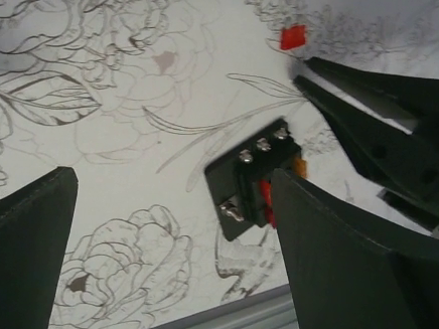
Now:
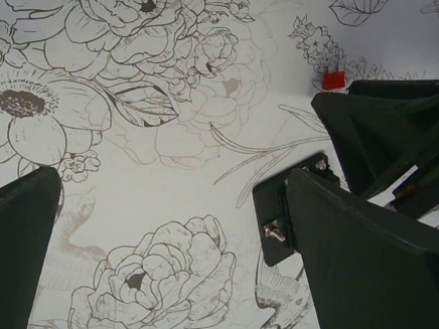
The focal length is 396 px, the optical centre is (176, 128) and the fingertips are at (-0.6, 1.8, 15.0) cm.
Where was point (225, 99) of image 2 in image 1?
[159, 77]
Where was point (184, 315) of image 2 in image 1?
[140, 302]
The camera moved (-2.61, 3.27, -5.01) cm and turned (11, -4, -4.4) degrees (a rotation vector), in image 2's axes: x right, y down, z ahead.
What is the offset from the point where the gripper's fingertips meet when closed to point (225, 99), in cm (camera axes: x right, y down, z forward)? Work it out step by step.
Same point in image 1: (159, 77)
Lens distortion: small
Corrected for the turn = (159, 77) rotated by (-11, 4, 4.4) degrees = (188, 153)
Parallax in y = 153 - 99 = 54 px
Pixels from centre = 153 - 128 = 25 px
Depth = (focal length × move down - pixels from centre × move ahead) / parallax = (396 × 3.27 - 25 × (-5.01)) / 54 = (1294.92 - (-125.25)) / 54 = 1420.17 / 54 = 26.3 cm
Right of the camera = (x - centre x) × depth / focal length = (225 - 176) × 26.3 / 396 = 3.3 cm
Down from the camera = (y - centre y) × depth / focal length = (99 - 128) × 26.3 / 396 = -1.9 cm
Offset = (right, down, depth) - fingertips = (3.3, -1.9, 26.3) - (-0.6, 1.8, 15.0) = (3.9, -3.7, 11.3) cm
Would the fingertips close on that exact spot? no
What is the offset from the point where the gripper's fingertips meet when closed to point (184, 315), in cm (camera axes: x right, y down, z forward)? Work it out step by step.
Same point in image 1: (140, 302)
Lens distortion: small
Corrected for the turn = (140, 302) rotated by (-11, 4, 4.4) degrees = (148, 398)
Parallax in y = 398 - 315 = 83 px
Pixels from centre = 398 - 128 = 270 px
Depth = (focal length × move down - pixels from centre × move ahead) / parallax = (396 × 3.27 - 270 × (-5.01)) / 83 = (1294.92 - (-1352.7)) / 83 = 2647.62 / 83 = 31.9 cm
Right of the camera ≈ 0.7 cm
Down from the camera ≈ 15.2 cm
Offset = (right, down, depth) - fingertips = (0.7, 15.2, 31.9) - (-0.6, 1.8, 15.0) = (1.3, 13.4, 16.9) cm
Would the fingertips close on that exact spot? no
